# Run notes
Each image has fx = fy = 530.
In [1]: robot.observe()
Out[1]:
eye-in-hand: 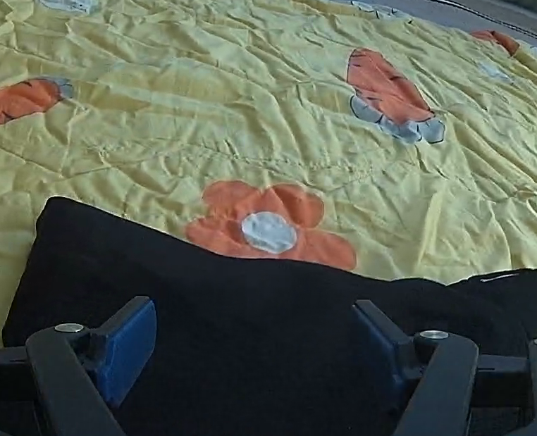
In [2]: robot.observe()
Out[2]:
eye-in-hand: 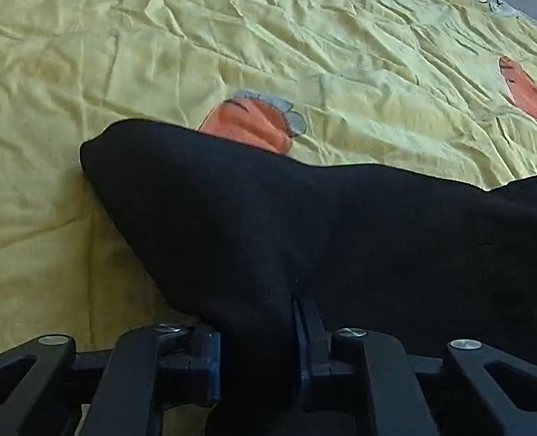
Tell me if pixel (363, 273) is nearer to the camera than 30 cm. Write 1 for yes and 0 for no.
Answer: 1
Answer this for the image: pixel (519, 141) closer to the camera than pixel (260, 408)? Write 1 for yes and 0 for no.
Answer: 0
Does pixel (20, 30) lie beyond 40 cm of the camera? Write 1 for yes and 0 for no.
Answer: 0
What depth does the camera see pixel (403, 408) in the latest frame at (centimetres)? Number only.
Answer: 7.5
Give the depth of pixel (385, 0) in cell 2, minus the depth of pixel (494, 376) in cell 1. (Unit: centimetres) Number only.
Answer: 42.8
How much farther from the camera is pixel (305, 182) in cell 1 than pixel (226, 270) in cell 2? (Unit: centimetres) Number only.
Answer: 19.6
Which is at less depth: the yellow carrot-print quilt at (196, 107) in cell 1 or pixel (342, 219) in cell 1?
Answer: pixel (342, 219) in cell 1
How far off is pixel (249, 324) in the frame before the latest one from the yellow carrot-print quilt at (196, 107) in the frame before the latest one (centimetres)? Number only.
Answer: 22.9
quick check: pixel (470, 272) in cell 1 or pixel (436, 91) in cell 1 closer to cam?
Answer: pixel (470, 272) in cell 1
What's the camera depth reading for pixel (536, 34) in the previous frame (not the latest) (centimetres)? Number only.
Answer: 127.8
